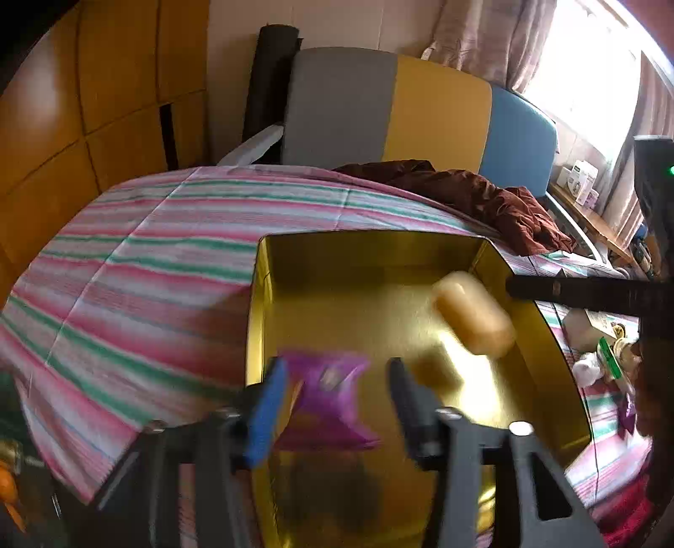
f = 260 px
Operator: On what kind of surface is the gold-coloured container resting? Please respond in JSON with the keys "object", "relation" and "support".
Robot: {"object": "gold-coloured container", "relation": "on", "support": "striped fabric surface"}
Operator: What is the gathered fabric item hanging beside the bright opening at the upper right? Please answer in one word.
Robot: Curtain
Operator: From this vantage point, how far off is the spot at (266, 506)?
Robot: about 4.5 inches
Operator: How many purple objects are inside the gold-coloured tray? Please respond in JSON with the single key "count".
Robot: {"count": 1}
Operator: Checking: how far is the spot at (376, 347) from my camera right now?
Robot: about 9.1 inches
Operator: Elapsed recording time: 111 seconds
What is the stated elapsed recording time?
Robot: The stated elapsed recording time is 111 seconds.
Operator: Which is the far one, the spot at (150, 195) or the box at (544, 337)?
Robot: the spot at (150, 195)
